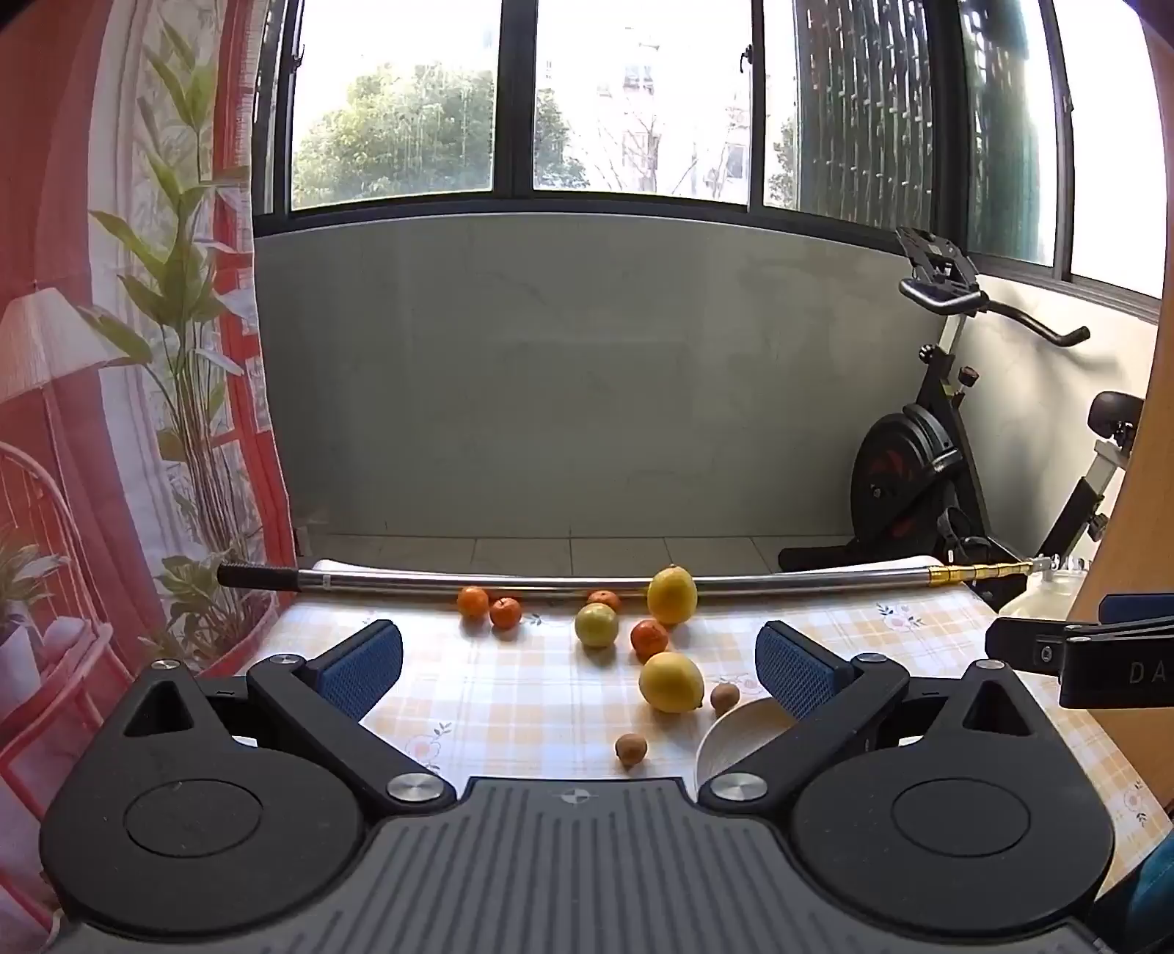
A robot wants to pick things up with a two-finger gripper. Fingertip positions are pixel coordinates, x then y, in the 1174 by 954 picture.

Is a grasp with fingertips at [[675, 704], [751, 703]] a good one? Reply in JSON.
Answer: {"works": false, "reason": "finger_hits_object"}

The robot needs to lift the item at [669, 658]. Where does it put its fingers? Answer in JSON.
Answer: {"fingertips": [[625, 690], [713, 690]]}

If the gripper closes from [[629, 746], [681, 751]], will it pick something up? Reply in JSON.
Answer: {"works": false, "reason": "finger_hits_object"}

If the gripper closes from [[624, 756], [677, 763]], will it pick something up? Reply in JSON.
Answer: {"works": false, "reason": "finger_hits_object"}

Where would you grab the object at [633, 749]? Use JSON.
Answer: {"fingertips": [[604, 751], [657, 758]]}

